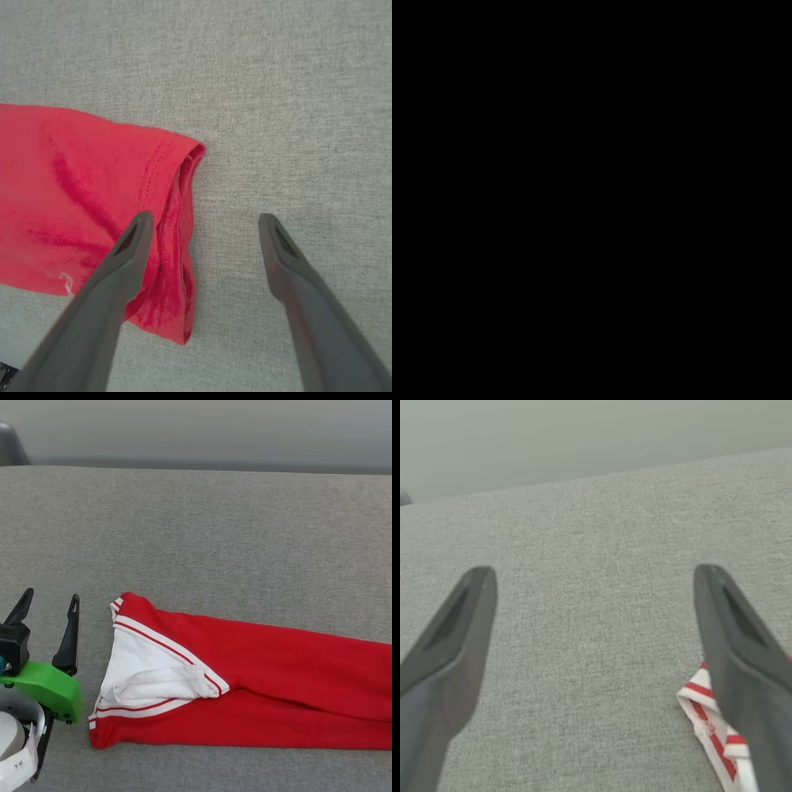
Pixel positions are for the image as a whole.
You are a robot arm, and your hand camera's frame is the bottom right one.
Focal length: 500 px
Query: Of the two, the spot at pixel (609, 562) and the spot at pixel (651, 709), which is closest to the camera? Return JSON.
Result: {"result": "spot at pixel (651, 709)"}
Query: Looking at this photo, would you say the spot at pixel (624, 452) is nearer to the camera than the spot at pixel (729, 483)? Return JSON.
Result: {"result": false}
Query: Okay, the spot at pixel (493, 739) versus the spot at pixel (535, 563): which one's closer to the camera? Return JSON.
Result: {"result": "spot at pixel (493, 739)"}
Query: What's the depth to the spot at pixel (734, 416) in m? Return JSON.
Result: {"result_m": 0.608}
